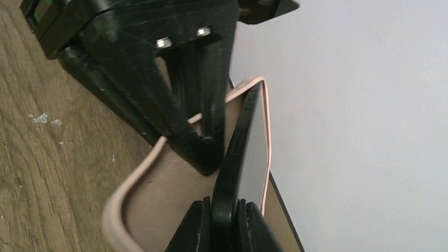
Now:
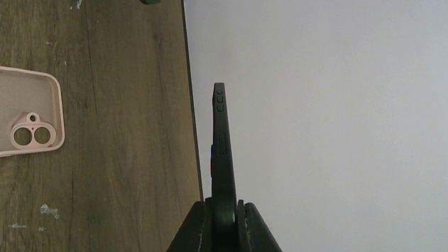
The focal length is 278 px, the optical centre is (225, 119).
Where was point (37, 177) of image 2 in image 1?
out of view
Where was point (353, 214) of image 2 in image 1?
out of view
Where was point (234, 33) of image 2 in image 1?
[287, 97]
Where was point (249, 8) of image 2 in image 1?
[293, 70]
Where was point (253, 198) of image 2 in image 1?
out of view
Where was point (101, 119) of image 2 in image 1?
hidden
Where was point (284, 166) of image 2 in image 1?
[386, 217]
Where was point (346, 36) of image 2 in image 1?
[403, 67]
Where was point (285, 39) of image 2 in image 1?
[339, 88]
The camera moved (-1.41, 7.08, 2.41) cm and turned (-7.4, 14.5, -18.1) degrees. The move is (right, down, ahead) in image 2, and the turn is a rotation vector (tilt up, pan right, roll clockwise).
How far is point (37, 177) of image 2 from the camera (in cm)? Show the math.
In image 1: out of view, so can't triangulate
Depth by eye: about 25.8 cm
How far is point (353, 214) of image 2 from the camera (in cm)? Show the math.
In image 1: out of view, so can't triangulate
Depth by eye: about 44.7 cm
